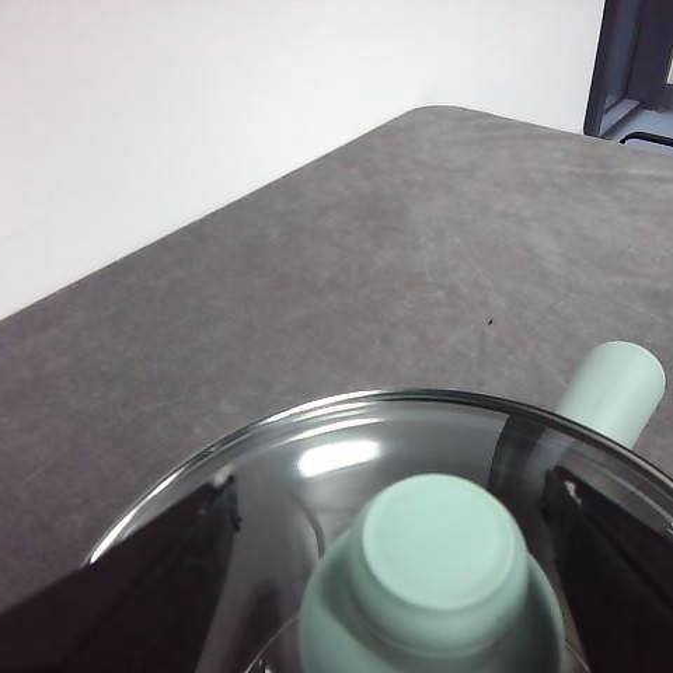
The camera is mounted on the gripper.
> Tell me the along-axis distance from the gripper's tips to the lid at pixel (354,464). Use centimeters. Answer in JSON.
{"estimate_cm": 6.0}
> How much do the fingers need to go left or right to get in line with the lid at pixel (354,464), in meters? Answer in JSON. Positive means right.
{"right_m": -0.012}
